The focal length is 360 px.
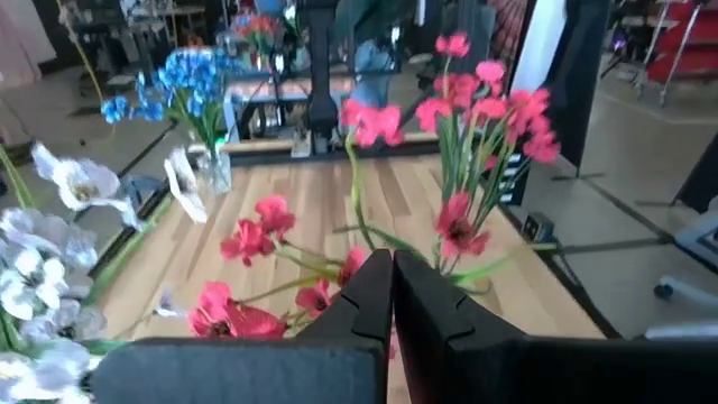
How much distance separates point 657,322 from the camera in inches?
61.92

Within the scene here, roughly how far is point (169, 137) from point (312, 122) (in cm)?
331.3

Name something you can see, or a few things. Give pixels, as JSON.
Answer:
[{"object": "red flowers", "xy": [352, 265]}]

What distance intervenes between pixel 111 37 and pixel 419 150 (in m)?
5.452

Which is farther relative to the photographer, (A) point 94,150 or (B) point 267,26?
(A) point 94,150

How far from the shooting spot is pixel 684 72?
4291 mm

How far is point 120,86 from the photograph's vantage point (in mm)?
4951

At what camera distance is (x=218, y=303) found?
162mm

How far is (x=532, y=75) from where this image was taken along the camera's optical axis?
9.208ft

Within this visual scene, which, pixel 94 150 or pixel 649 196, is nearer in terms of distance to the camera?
pixel 649 196

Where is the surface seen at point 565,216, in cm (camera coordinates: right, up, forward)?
(133.1, -7.2, 235.0)

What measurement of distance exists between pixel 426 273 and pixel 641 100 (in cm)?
585.7

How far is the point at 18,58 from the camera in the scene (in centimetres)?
439.8

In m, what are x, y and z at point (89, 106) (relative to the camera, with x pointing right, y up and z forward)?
(-3.437, 1.249, 4.539)

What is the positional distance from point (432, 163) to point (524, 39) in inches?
93.92

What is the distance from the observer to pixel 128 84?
4.977m

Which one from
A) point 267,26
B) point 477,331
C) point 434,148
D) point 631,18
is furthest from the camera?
point 631,18

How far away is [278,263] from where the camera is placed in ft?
2.042
